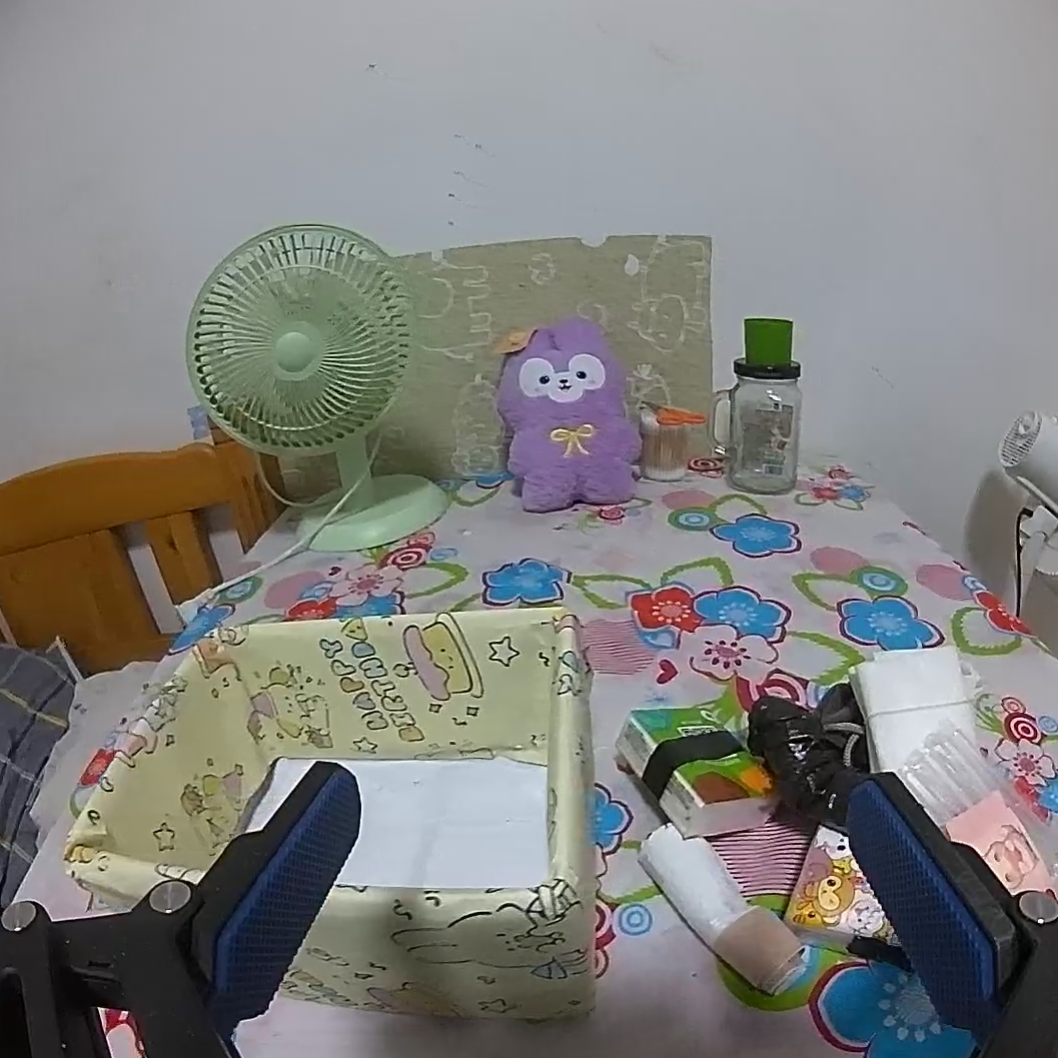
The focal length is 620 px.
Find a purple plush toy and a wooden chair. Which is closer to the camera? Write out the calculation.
Purple plush toy: pixel (570, 415), depth ≈ 60.7 cm
Wooden chair: pixel (84, 538), depth ≈ 67.3 cm
Depths: 60.7 < 67.3
Answer: purple plush toy
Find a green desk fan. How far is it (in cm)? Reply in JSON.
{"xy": [313, 385], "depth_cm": 46.4}
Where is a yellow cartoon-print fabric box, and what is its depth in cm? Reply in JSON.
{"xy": [414, 696], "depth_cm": 29.0}
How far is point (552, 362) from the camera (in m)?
0.624
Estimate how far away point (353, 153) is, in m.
0.532
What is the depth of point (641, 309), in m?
0.669
